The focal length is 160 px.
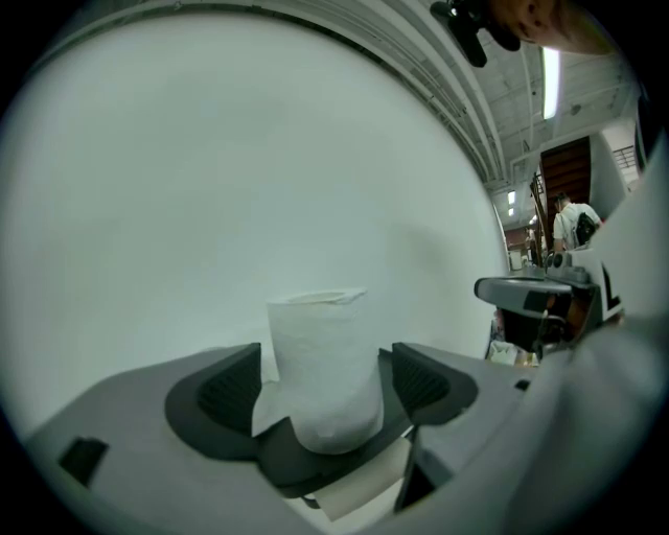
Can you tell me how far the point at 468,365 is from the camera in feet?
0.136

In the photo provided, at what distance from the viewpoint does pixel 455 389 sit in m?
0.032
